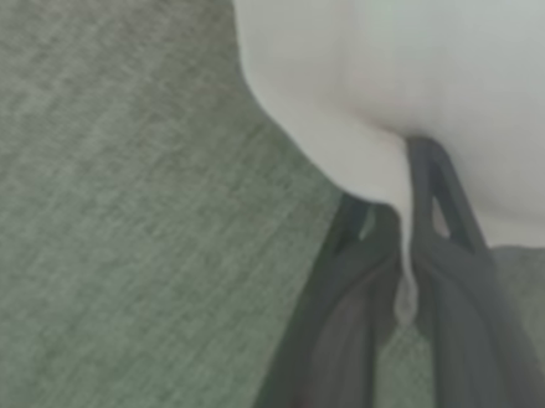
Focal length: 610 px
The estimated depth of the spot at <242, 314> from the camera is 4.0 inches.
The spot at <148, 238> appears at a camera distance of 3.9 inches.
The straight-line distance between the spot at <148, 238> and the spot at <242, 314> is 0.7 inches.
